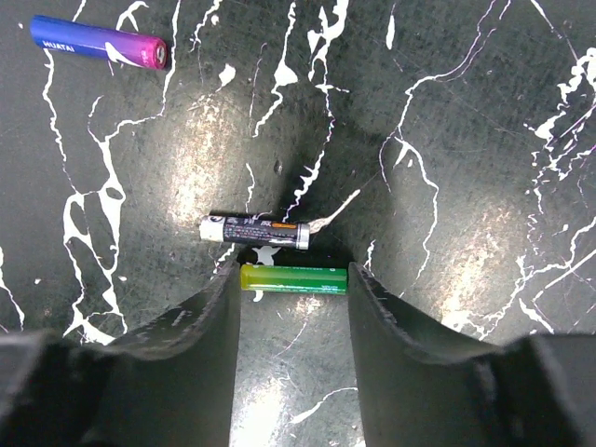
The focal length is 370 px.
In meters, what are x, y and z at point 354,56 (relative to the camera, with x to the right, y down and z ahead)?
(0.019, -0.061, 0.128)

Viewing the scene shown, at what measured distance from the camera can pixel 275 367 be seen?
0.552ft

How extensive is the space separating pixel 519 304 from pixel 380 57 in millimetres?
116

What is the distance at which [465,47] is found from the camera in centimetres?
12.6

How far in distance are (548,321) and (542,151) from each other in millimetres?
74

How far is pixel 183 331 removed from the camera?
0.082 m

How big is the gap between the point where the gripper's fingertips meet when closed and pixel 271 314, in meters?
0.024

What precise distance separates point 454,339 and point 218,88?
4.45 inches

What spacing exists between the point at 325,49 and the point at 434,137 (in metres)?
0.051

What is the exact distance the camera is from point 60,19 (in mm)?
128

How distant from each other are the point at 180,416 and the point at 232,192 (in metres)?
0.092

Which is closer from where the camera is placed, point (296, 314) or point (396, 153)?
point (396, 153)

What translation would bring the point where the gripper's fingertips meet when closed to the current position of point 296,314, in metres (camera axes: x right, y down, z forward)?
(0.000, 0.019, 0.010)

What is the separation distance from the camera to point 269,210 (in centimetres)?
14.6

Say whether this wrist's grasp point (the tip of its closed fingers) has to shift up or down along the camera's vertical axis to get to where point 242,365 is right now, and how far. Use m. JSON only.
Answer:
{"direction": "down", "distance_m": 0.045}

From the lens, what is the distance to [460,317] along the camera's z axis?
15.7 cm

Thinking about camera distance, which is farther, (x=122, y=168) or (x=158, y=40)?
(x=122, y=168)

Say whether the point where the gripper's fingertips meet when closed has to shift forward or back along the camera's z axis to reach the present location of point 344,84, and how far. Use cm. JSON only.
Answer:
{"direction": "back", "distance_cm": 1.8}

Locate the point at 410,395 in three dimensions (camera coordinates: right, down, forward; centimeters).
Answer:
(2.0, 3.1, 6.7)

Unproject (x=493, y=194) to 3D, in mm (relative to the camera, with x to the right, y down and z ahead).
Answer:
(74, -13, 141)

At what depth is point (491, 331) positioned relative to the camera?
15.8 centimetres

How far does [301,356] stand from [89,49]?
0.146m

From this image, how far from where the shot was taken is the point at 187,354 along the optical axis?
0.071 metres

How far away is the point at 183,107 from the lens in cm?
13.6
